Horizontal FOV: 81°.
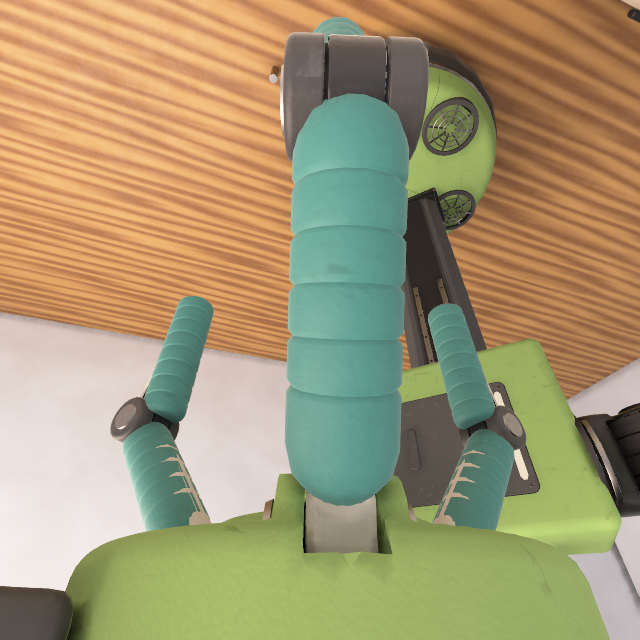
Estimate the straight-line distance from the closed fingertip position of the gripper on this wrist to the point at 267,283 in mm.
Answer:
1576

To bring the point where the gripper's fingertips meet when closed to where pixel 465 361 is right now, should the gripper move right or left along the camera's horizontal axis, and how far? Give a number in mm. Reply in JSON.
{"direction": "right", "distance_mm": 49}

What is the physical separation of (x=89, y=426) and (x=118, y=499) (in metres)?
0.354

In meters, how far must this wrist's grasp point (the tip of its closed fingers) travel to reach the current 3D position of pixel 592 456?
0.408

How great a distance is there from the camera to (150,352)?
1.948 m

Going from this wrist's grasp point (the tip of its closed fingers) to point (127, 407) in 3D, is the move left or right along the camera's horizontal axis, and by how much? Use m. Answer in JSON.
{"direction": "left", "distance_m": 0.062}

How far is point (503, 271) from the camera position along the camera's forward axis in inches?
63.63

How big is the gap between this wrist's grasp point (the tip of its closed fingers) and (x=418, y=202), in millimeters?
1022

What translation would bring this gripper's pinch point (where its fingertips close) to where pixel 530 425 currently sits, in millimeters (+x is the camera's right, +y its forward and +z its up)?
(240, 298, -145)

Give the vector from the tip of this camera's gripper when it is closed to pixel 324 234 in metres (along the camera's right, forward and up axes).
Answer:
(-0.001, -0.090, -0.015)

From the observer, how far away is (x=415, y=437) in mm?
477

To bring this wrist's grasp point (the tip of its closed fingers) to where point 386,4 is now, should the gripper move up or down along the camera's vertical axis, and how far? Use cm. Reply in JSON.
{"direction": "up", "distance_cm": 76.9}

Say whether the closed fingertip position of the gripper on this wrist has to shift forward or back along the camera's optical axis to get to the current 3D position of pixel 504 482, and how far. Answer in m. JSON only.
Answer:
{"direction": "back", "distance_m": 0.027}

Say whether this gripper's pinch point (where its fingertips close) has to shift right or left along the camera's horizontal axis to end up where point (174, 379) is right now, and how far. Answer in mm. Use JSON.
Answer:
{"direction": "left", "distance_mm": 49}

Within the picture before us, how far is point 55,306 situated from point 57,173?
0.785 m

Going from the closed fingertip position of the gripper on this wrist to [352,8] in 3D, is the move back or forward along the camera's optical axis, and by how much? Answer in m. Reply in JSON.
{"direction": "forward", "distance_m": 0.810}

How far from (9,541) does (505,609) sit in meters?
1.885

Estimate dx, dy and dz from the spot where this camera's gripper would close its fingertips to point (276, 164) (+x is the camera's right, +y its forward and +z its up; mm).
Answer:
(-149, 1124, 501)

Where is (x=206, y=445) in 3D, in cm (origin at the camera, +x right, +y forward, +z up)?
(-53.3, 174.1, -58.9)

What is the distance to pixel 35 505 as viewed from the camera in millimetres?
1417
